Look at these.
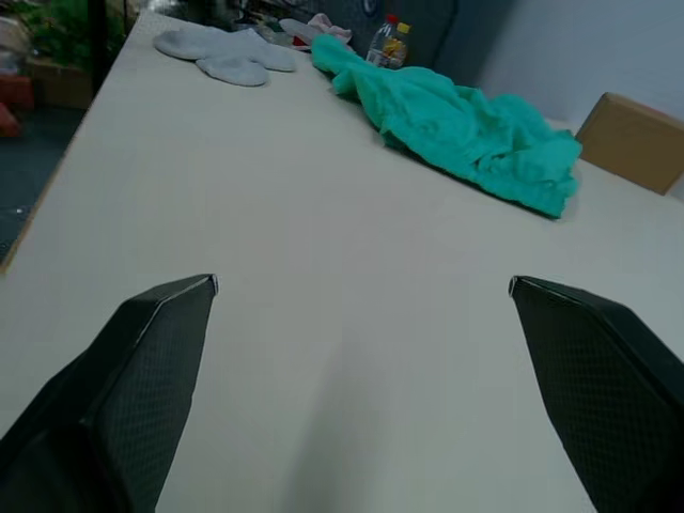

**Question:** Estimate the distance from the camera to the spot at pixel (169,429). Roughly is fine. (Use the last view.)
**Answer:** 7 cm

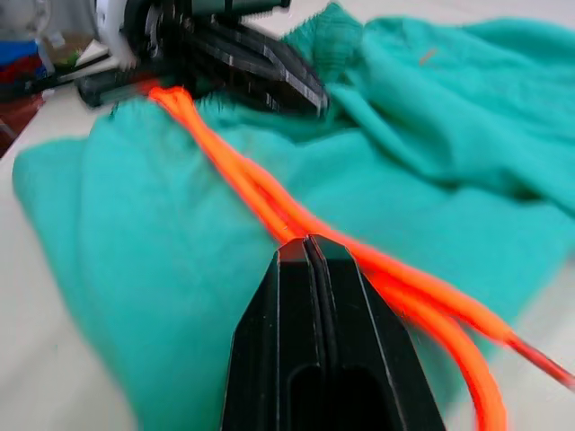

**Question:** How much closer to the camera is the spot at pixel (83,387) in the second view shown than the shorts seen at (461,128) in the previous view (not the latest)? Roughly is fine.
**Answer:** 35 cm

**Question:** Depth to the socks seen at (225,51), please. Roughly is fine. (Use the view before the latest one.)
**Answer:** 50 cm

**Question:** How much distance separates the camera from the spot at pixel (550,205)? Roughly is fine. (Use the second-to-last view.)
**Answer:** 41 cm

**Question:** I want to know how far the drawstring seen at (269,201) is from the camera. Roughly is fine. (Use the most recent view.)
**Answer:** 12 cm

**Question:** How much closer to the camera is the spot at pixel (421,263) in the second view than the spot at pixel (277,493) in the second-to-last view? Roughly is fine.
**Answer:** 4 cm

